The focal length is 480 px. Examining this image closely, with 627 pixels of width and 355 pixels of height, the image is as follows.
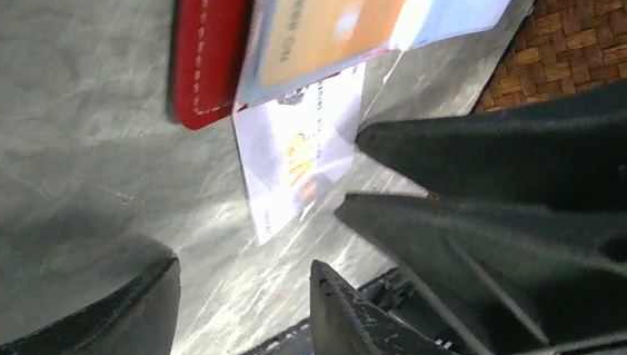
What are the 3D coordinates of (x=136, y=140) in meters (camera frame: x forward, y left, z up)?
(0.102, 0.039, 0.008)

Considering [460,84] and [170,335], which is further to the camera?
[460,84]

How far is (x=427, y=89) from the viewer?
224mm

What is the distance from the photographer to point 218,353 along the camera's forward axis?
23.5 cm

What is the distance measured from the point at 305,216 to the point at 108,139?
0.12 metres

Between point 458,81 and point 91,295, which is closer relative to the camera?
point 91,295

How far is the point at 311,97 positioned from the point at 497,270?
0.08m

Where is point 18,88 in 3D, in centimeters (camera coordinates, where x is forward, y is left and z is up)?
(7.4, 4.8, 1.5)

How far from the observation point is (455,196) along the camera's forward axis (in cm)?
20.4

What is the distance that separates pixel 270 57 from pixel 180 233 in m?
0.06

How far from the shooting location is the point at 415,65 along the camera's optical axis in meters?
0.20

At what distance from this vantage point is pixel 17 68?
0.237ft

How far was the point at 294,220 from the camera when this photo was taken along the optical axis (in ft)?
0.66

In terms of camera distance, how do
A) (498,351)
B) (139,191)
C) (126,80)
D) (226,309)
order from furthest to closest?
(226,309) → (498,351) → (139,191) → (126,80)

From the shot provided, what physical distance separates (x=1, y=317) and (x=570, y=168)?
18.4cm

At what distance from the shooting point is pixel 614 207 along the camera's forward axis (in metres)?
0.18

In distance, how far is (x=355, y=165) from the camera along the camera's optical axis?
0.22 meters

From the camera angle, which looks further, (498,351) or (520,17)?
(520,17)

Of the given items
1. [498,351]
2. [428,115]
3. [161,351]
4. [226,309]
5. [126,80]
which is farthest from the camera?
[428,115]

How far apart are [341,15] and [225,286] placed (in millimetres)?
117

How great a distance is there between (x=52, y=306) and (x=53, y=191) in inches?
1.52

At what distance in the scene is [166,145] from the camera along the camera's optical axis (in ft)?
0.36

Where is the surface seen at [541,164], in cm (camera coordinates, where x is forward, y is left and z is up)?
(18.2, -8.1, 0.4)
